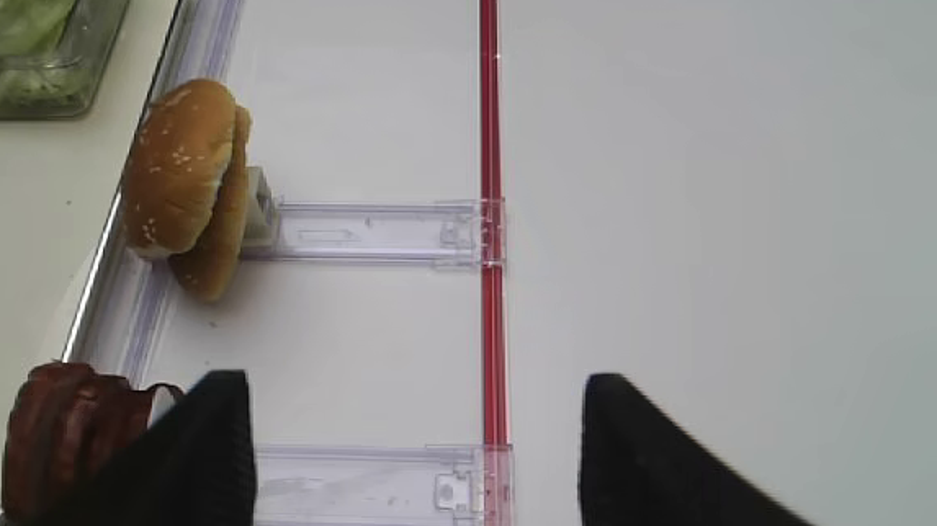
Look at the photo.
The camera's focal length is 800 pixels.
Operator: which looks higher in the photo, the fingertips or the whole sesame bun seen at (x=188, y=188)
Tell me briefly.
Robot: In the photo, the whole sesame bun seen at (x=188, y=188) appears higher than the fingertips.
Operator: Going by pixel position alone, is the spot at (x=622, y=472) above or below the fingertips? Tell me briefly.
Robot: The spot at (x=622, y=472) appears below the fingertips in the picture.
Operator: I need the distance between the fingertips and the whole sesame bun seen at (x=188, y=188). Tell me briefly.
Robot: Around 21.9 cm to the whole sesame bun seen at (x=188, y=188).
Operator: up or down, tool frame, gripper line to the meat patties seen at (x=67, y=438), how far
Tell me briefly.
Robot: Estimate: 10.6 cm down.
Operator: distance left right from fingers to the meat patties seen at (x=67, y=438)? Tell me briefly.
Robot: 12.0 cm to the left.
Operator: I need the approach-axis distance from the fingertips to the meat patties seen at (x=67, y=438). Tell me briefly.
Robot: Approx. 12.5 cm.
